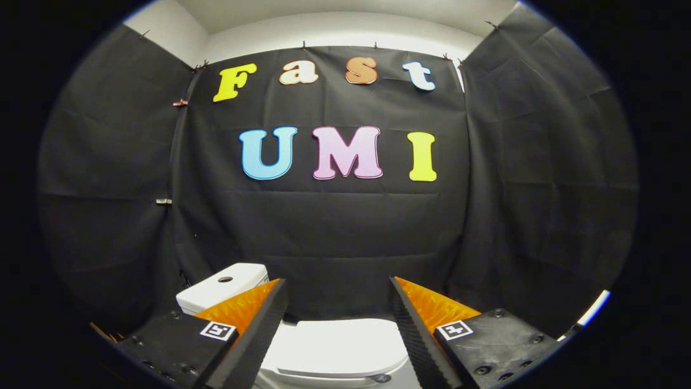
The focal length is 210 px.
Please report the distance between the lens and point x=253, y=60.

118.1 cm.

How far is point x=491, y=307 from me, looking through this camera?

Its depth is about 70.4 cm.

Is point x=355, y=278 more in the foreground than point x=352, y=91? True or false?

true

